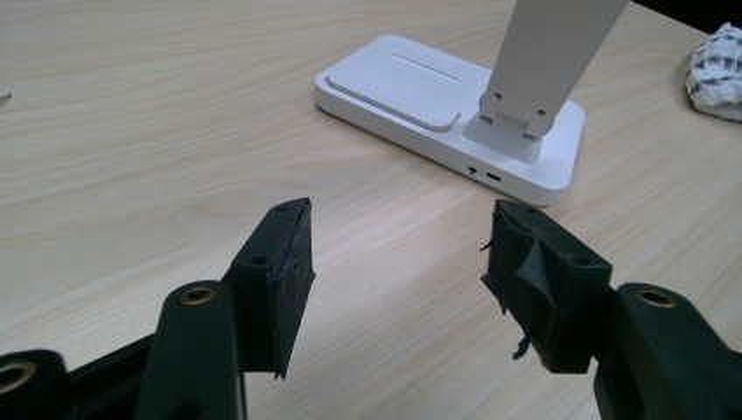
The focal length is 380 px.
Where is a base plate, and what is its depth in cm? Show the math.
Location: (399, 88)
Edges: (331, 68), (573, 161)
Size in pixels = sqrt((573 - 331)**2 + (161 - 68)**2) = 259 px
Real size ~ 16.5 cm
Depth = focal length * real size / size in pixels = 380 * 16.5 / 259 = 24.2 cm
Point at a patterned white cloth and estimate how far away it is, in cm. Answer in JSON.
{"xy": [714, 74], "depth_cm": 32.9}
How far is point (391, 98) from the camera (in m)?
0.241
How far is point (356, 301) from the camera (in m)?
0.167
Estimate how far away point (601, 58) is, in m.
0.379
